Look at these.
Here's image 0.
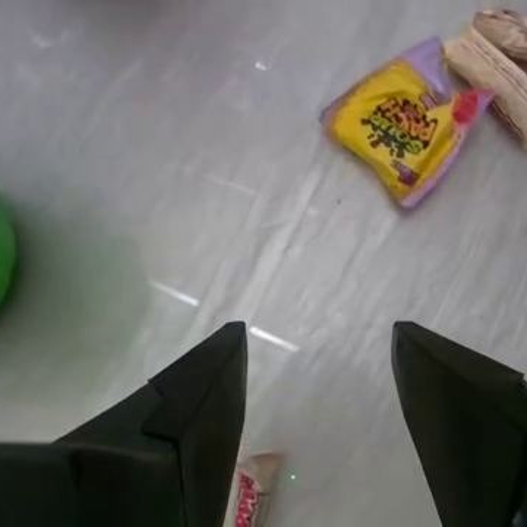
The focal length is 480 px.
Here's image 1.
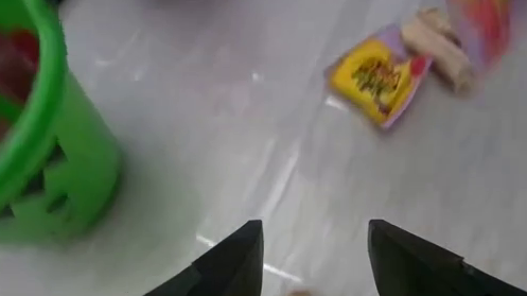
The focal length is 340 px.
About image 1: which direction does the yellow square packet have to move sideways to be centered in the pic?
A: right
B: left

B

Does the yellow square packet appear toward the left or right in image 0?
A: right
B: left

A

